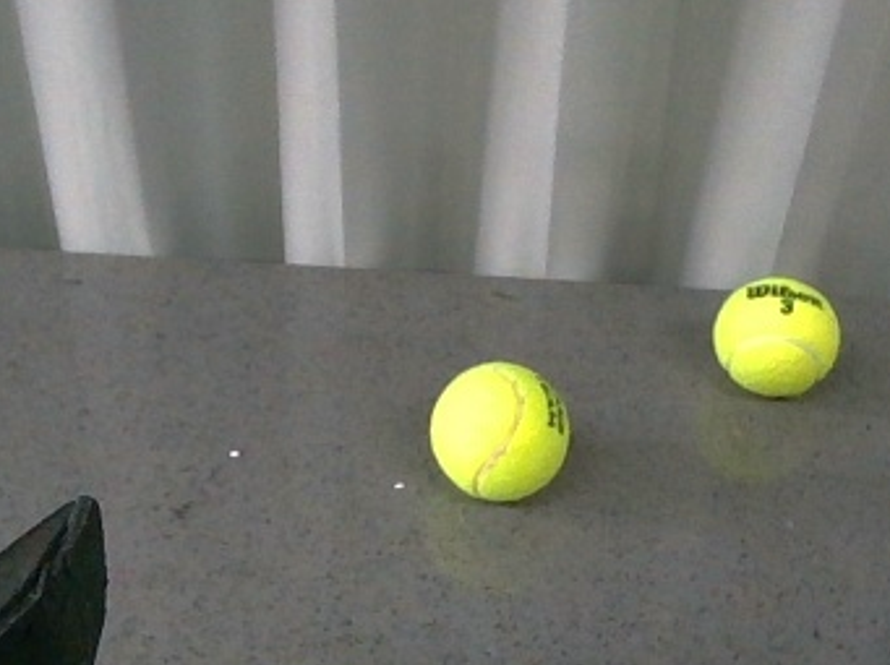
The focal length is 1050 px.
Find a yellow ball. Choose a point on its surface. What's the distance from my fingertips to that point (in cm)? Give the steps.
Where the fingertips would meet: at (517, 545), depth ≈ 10.2 cm
Yellow ball: at (779, 324), depth ≈ 57.5 cm
Forward = object depth - fingertip depth = 57.5 - 10.2 = 47.3 cm
Right of the fingertips ≈ 18.6 cm
Down from the fingertips ≈ -2.2 cm
Total distance = √(forward² + right² + down²) = √(47.3² + 18.6² + (-2.2)²) = 50.9 cm
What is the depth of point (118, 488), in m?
0.507
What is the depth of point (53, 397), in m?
0.570
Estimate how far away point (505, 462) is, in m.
0.479
